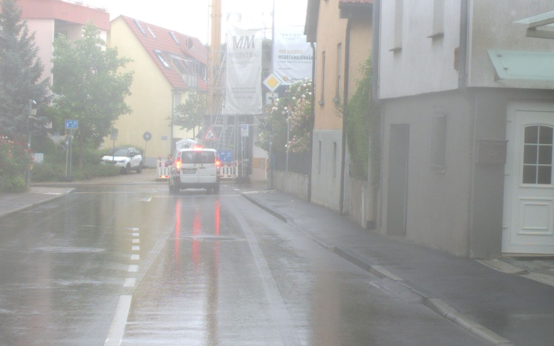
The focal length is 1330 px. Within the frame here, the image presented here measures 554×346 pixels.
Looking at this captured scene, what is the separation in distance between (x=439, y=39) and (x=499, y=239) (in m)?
4.16

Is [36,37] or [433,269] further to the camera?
[36,37]

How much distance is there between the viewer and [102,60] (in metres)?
75.4

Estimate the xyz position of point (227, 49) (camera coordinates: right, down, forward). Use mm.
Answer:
(-2931, -7245, 78801)

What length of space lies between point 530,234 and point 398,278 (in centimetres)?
303

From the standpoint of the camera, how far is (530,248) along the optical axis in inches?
716

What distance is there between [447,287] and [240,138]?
56.7m

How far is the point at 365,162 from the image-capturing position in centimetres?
2927

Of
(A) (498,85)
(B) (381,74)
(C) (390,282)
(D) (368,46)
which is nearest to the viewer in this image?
(C) (390,282)

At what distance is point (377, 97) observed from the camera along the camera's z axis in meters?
26.8

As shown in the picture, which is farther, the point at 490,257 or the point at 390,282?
the point at 490,257

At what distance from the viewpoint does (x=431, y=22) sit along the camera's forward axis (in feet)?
71.0

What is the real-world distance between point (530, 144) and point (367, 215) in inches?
453

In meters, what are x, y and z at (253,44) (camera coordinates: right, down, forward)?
(-1.26, -6.78, 70.88)

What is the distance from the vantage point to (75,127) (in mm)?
71793

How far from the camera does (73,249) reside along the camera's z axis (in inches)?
2832

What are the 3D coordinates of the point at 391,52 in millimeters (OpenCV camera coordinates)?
(2215, -2316, 25794)

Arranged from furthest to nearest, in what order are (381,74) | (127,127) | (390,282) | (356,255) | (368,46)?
(127,127) → (368,46) → (381,74) → (356,255) → (390,282)

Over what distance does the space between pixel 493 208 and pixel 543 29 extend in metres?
2.74

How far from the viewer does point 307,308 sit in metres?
54.2

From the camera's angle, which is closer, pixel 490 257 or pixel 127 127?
pixel 490 257

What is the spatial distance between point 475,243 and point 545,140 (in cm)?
171

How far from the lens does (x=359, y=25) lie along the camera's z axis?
31.8m
